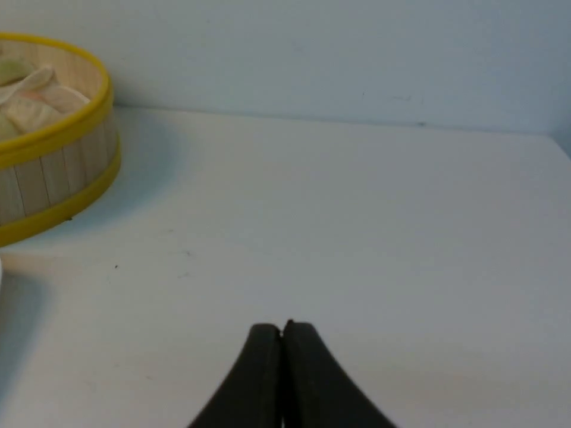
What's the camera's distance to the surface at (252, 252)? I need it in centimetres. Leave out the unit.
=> 39.0
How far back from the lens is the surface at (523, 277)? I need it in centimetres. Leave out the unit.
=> 39.3
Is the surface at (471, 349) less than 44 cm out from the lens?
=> yes
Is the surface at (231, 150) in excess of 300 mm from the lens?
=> yes
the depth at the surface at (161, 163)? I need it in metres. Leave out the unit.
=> 0.489
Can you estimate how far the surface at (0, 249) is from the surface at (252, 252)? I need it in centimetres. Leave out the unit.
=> 17.5
